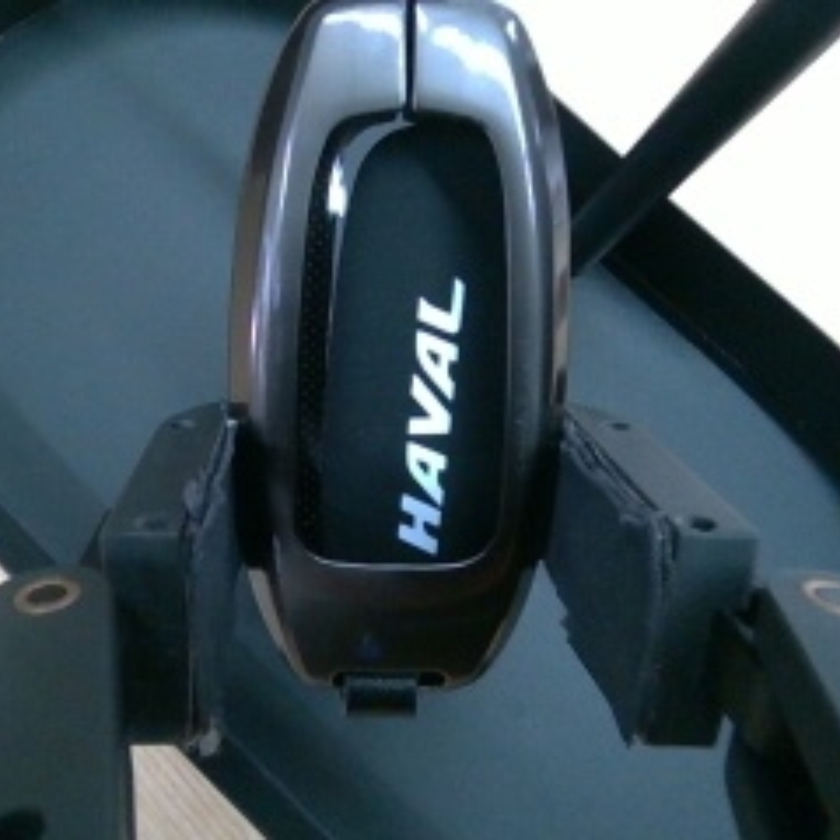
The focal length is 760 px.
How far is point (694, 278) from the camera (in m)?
0.18
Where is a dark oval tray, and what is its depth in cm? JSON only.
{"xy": [22, 264], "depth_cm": 19.1}
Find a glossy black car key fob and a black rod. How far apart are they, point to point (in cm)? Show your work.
Glossy black car key fob: at (393, 344), depth: about 8.9 cm
Black rod: at (708, 120), depth: about 12.0 cm
Difference in the image plane: about 6.5 cm
Depth difference = 12.0 - 8.9 = 3.1 cm
Total distance = sqrt(difference in the image plane^2 + depth difference^2) = sqrt(6.5^2 + 3.1^2) = 7.2 cm
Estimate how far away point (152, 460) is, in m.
0.09
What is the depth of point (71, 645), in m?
0.06
